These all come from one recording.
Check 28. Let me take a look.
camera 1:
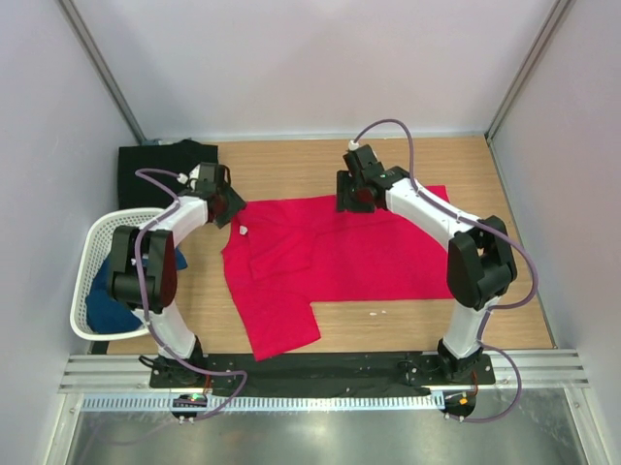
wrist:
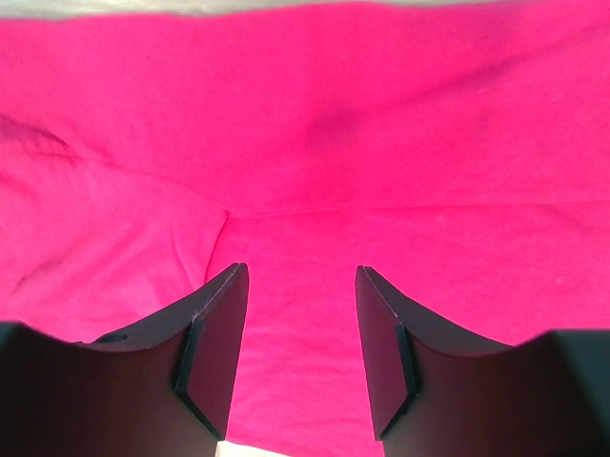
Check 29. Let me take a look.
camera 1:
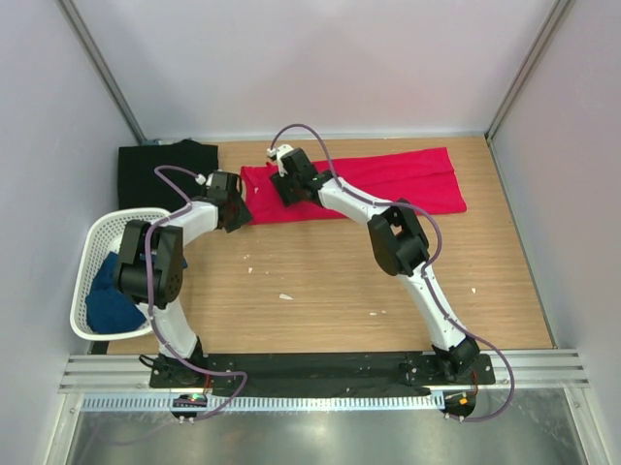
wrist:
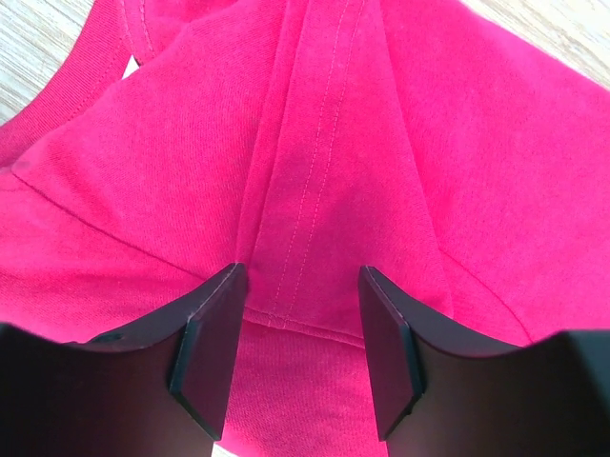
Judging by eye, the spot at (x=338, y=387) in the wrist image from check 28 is 28.0 centimeters from the camera.
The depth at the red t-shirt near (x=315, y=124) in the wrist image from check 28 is 22.5 centimeters.
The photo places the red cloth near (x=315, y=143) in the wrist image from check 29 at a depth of 14.6 centimeters.
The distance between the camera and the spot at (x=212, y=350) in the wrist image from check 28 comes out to 9.3 centimeters.
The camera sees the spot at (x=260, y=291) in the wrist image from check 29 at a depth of 14.7 centimeters.
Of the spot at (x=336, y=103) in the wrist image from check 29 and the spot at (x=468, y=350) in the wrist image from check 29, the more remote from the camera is the spot at (x=336, y=103) in the wrist image from check 29.
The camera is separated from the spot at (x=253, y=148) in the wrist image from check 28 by 23.7 centimeters.
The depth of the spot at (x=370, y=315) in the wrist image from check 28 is 11.3 centimeters.
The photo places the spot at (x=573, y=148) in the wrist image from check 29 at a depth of 16.6 centimeters.
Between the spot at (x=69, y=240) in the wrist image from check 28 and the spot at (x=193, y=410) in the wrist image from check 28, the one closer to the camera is the spot at (x=193, y=410) in the wrist image from check 28.
